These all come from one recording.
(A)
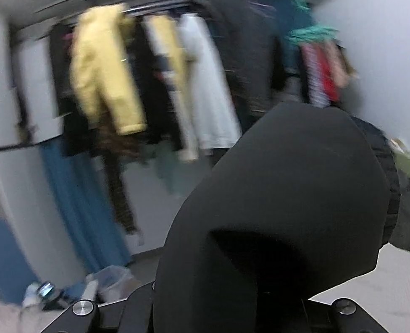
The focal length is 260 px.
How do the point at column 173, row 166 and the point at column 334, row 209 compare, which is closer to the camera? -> point at column 334, row 209
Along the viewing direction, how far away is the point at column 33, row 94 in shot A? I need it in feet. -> 5.5
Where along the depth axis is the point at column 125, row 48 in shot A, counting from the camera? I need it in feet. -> 3.6
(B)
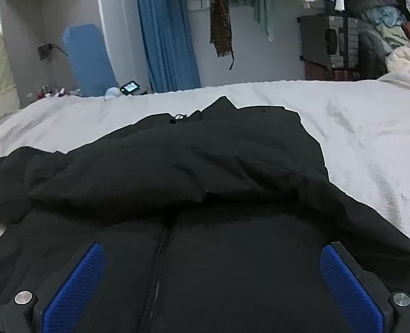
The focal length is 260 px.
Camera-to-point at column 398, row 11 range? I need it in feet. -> 4.1
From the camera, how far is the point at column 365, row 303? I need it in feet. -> 0.2
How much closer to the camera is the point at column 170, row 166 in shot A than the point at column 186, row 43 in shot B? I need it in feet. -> 1.2
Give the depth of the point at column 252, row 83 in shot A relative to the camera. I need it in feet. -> 4.2
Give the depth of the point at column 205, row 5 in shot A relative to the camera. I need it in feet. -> 4.0
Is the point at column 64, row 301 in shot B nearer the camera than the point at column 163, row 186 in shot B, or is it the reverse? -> point at column 64, row 301 in shot B
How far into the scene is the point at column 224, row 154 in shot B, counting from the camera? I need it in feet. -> 0.9
